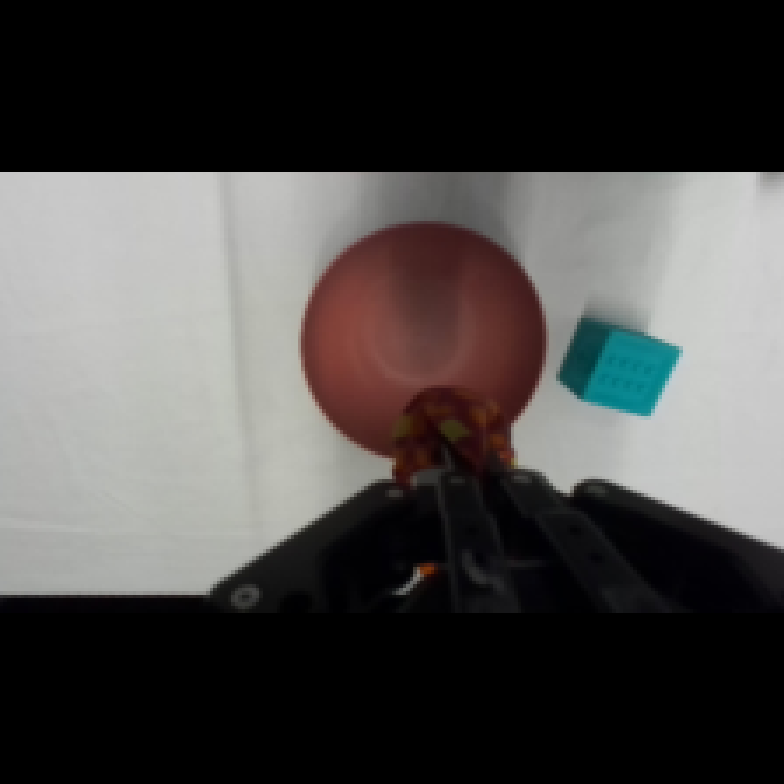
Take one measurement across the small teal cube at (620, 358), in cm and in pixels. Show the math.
Physical size: about 5.5 cm
Edge pixels: (605, 404), (630, 331)
Size in the image = sqrt((630 - 605)^2 + (404 - 331)^2) = 77 px
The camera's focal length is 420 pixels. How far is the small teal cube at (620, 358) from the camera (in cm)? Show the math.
Distance from the camera = focal length * physical size / size in the image = 420 * 5.5 / 77 = 30.0 cm
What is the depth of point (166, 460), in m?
0.40
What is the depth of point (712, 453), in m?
0.38
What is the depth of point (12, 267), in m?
0.35
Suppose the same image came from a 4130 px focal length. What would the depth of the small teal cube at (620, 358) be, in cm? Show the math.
Distance from the camera = focal length * physical size / size in the image = 4130 * 5.5 / 77 = 295.0 cm
